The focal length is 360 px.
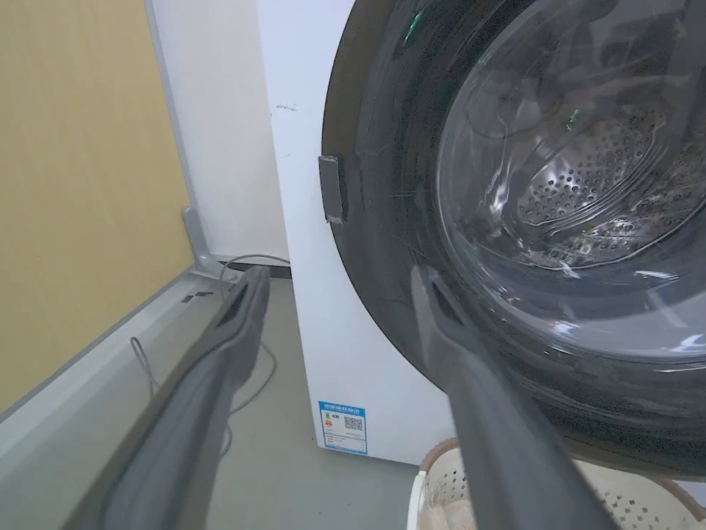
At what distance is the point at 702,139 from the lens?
0.310 metres

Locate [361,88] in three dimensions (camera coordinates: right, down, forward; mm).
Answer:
(6, -137, 275)

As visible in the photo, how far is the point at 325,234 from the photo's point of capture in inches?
14.93

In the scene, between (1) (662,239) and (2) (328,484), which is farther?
(2) (328,484)

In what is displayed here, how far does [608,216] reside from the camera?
14.32 inches

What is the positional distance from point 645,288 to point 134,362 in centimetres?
97.1

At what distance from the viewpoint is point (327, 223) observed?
1.219 ft

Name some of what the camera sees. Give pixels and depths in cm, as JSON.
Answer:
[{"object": "tan wall panel", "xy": [26, 184], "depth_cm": 60.3}, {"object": "small blue sticker", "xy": [343, 426], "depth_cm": 54.1}, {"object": "washing machine", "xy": [321, 331], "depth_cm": 45.3}]

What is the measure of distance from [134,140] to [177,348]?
502mm

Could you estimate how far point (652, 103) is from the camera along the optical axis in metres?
0.302

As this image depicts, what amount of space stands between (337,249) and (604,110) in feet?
0.890

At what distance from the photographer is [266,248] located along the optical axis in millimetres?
1088

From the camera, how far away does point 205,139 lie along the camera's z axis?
943mm

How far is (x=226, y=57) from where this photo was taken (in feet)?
2.707

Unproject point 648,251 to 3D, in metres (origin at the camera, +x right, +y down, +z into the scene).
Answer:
(0.310, -0.014, 0.373)

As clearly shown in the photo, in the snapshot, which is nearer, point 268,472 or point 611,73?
point 611,73

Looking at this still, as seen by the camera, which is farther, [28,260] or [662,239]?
[28,260]

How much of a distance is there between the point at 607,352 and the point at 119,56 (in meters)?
0.997
